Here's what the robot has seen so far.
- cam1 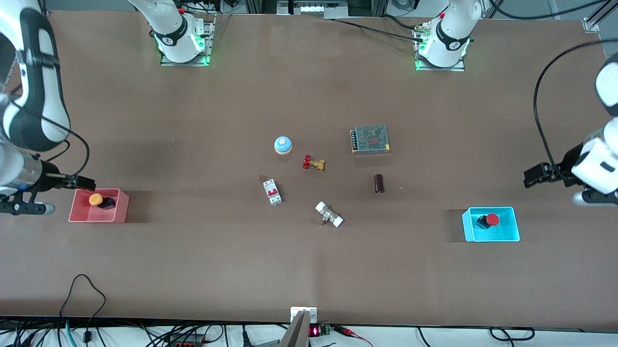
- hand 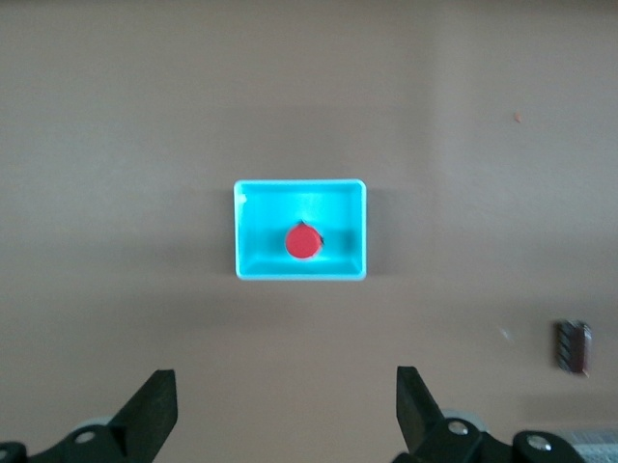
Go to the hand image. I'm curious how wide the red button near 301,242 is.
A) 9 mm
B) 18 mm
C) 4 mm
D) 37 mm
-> D) 37 mm
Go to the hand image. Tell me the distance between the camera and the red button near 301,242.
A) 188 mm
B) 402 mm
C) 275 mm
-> B) 402 mm
